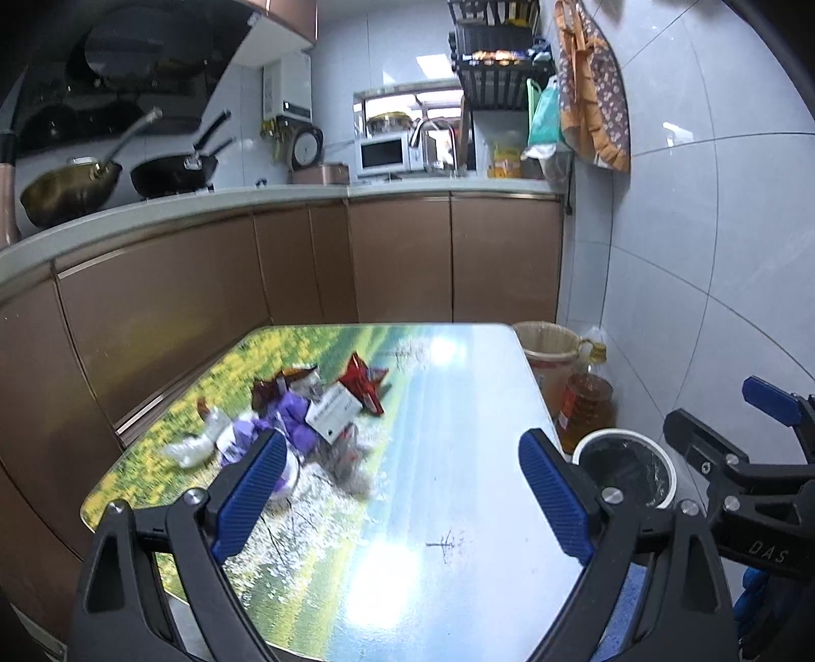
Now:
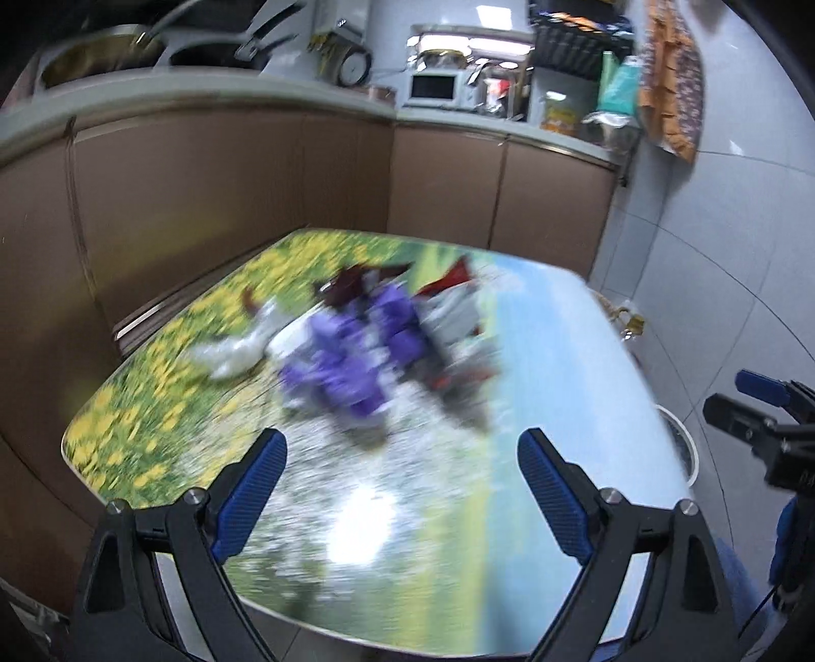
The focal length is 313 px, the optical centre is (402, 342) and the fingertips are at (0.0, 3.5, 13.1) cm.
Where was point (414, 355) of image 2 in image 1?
[311, 443]
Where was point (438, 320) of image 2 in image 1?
[316, 418]
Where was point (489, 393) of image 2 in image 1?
[374, 467]
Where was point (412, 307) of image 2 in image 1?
[305, 407]
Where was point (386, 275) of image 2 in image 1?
[294, 380]
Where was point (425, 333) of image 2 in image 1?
[312, 427]
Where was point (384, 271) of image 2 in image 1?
[290, 377]
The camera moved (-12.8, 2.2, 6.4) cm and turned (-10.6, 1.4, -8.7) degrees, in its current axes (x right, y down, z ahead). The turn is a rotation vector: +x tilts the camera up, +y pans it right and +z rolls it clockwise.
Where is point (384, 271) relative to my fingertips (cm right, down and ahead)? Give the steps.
In image 1: (290, 377)
Lens distortion: too large to triangulate
Estimated depth ≈ 29.8 cm
Right of the camera ≈ -1.8 cm
Down from the camera ≈ -6.9 cm
From the fingertips = (right, down, depth) - fingertips = (-1.8, -6.9, 29.8) - (0.0, 3.5, 13.1) = (-1.8, -10.4, 16.7) cm
Would closing now pinch that exact spot? no
